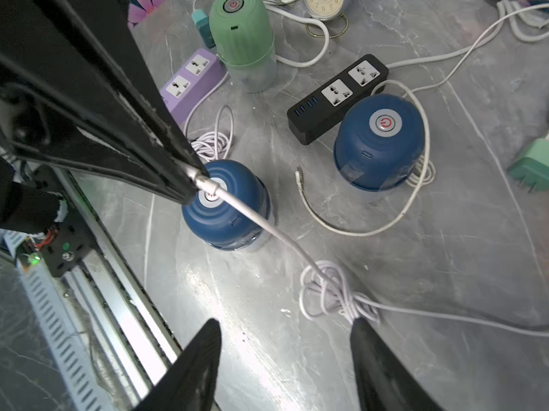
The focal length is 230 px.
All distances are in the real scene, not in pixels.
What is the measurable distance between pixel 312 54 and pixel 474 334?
438mm

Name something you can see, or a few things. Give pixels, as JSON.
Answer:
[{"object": "limp white cable", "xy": [260, 220]}]

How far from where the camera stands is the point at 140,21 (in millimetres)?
563

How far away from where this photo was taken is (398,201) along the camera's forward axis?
0.304m

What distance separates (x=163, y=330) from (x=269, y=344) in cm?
14.5

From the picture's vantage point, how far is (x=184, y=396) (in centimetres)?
6.6

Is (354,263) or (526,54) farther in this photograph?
(526,54)

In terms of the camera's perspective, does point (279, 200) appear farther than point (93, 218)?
No

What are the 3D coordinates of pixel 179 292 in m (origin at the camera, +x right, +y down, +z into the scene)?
(-0.130, 0.112, 0.323)

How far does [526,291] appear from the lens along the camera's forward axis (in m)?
0.251

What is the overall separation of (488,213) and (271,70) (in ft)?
1.168

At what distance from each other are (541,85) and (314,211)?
36.1 centimetres

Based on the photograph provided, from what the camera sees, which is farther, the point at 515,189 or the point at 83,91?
the point at 515,189

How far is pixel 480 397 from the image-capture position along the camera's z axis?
0.768 feet

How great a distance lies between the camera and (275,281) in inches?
11.96

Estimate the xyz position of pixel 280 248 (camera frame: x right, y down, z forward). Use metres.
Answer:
(0.009, 0.054, 0.315)

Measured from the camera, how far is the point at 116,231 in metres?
0.370

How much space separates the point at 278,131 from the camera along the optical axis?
1.209 feet
